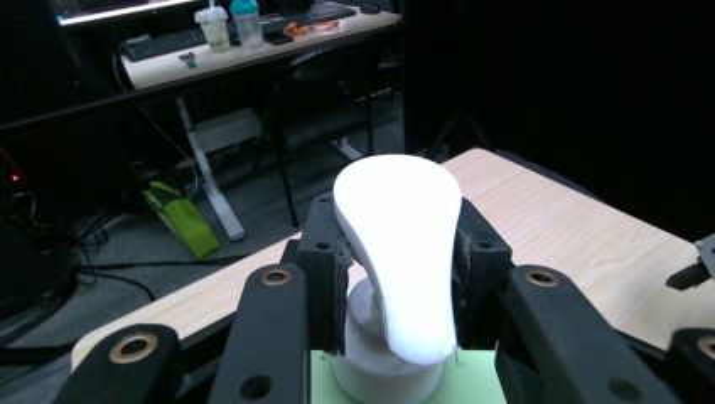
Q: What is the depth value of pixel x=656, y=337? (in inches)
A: Looks like 17.0 in.
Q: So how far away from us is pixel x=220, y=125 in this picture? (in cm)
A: 168.4 cm, roughly.
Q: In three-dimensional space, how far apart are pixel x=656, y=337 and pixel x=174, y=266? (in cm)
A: Straight line: 154.2 cm.
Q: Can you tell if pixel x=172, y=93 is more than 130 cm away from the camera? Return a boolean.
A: false
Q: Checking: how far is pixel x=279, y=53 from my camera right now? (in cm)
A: It's about 118.0 cm away.
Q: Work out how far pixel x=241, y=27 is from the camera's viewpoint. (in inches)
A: Approximately 47.6 in.
